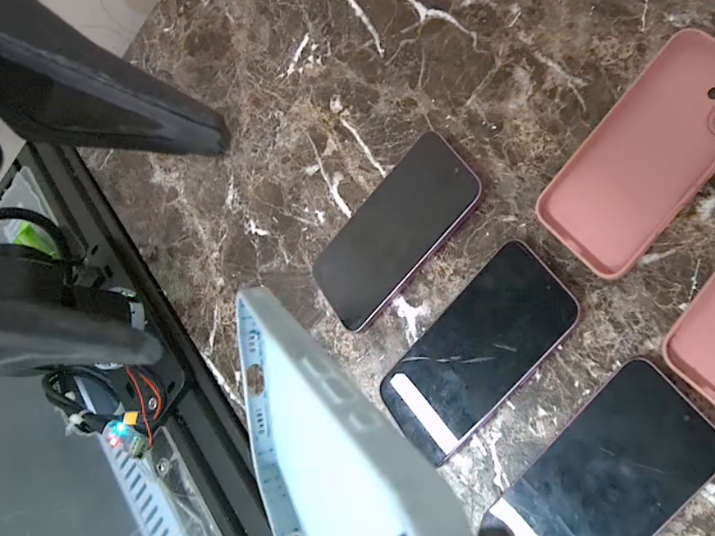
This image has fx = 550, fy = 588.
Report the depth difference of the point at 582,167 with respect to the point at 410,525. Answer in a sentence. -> The point at 582,167 is more remote from the camera than the point at 410,525 by 25.8 cm.
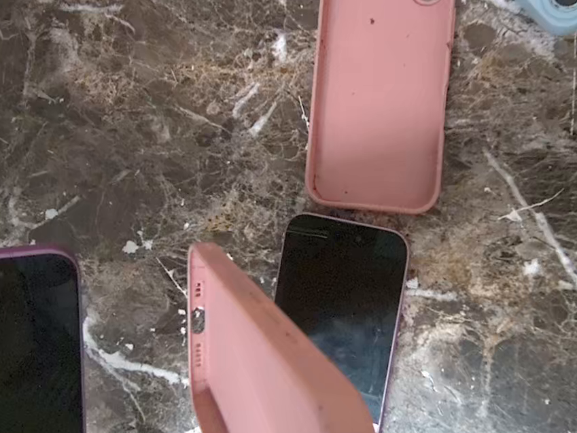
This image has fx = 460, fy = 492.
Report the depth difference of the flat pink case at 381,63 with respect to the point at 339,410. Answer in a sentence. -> The flat pink case at 381,63 is more remote from the camera than the point at 339,410 by 16.3 cm.
